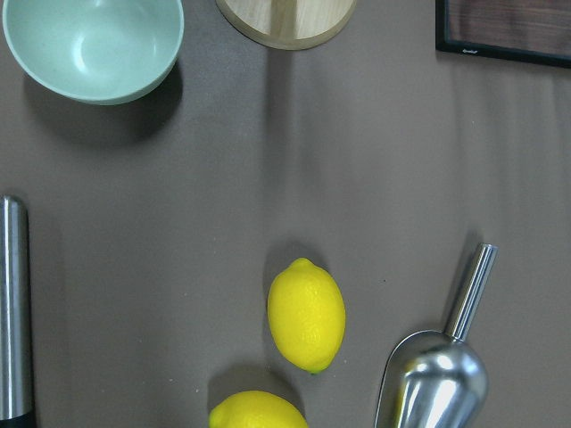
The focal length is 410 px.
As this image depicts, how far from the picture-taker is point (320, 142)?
1.314 feet

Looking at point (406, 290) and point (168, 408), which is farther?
point (406, 290)

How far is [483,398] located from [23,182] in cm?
44.5

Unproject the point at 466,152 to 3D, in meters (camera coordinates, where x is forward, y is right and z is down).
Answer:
(0.425, 0.185, -0.063)

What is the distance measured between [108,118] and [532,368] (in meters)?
0.473

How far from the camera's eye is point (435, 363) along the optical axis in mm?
370

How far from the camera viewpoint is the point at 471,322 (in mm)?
387

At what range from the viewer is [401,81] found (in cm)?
42.2

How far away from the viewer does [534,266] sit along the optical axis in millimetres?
423

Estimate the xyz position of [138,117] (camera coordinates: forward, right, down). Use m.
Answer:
(0.375, -0.134, -0.087)

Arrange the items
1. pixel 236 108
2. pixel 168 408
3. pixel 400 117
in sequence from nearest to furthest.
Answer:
pixel 168 408 → pixel 236 108 → pixel 400 117

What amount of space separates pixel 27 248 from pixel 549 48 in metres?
0.555

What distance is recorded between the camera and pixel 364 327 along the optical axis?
387mm

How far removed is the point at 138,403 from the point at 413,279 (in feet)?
0.891

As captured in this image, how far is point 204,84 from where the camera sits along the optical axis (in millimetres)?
388

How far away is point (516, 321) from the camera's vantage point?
1.356 feet

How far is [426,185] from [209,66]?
0.242 m

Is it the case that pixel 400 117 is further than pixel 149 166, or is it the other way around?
pixel 400 117

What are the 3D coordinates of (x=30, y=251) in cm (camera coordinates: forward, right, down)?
(34.8, -21.6, 3.2)

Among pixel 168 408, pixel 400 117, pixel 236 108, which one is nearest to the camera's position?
pixel 168 408

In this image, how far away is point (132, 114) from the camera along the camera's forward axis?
0.374 m

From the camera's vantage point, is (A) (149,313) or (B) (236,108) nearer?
(A) (149,313)

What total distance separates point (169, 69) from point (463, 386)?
1.215 feet
